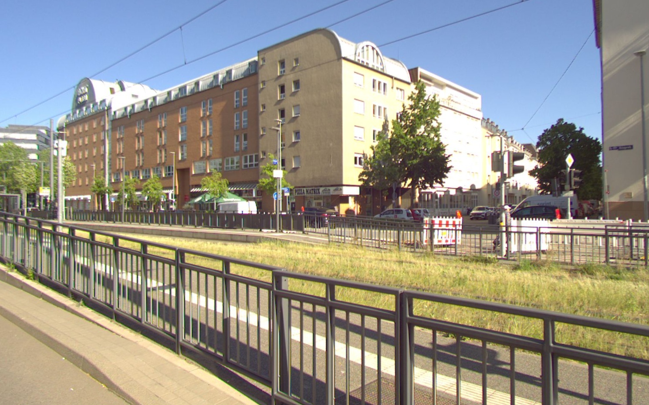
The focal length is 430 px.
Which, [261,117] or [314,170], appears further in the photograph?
[261,117]

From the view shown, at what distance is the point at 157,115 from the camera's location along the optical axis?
69767mm

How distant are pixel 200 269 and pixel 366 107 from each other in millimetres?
38353

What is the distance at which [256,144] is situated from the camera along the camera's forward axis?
52848mm

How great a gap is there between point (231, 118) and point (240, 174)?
748 centimetres

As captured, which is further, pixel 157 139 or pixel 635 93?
pixel 157 139

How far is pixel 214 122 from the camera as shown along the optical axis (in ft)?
193

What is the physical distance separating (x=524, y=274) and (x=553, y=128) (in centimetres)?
5157

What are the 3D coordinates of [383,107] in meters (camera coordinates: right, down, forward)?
(6.53, -10.31, 48.21)

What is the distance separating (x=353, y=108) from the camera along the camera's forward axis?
44.3 metres

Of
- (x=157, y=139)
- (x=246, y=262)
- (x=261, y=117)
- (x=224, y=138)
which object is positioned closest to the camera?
(x=246, y=262)

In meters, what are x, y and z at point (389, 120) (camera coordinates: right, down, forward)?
(7.31, -8.99, 48.91)

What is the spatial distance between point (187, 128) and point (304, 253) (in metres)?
55.0

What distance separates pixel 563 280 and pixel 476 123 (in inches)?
2585

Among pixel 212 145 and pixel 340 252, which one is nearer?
pixel 340 252

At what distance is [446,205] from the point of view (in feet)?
206

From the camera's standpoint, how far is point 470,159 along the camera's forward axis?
222 feet

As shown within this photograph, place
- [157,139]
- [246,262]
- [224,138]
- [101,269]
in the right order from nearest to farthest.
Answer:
1. [101,269]
2. [246,262]
3. [224,138]
4. [157,139]

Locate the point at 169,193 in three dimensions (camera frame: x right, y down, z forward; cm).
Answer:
(-2372, -140, 6678)

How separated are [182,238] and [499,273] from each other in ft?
51.2

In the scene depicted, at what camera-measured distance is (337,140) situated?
43162mm

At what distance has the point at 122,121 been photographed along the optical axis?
7856 cm

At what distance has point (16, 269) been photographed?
7776 mm
